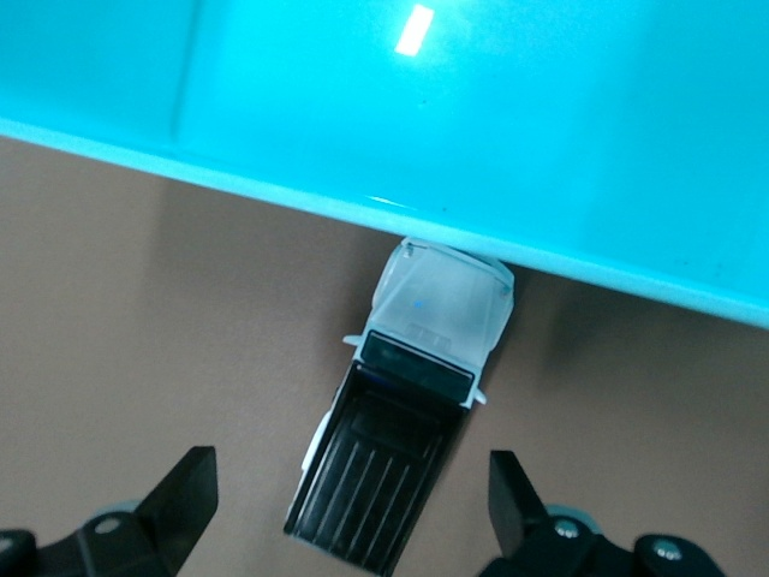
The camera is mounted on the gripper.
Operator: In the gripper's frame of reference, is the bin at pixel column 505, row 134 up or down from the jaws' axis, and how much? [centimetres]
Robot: It's 12.0 cm up.
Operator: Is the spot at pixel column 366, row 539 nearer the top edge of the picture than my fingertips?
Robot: No.
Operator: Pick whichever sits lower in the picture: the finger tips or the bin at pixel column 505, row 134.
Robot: In the picture, the finger tips appear lower than the bin at pixel column 505, row 134.
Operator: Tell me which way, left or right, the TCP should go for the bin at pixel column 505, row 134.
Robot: Easy: right.
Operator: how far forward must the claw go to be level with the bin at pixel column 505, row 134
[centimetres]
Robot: The bin at pixel column 505, row 134 is 4.2 cm ahead.
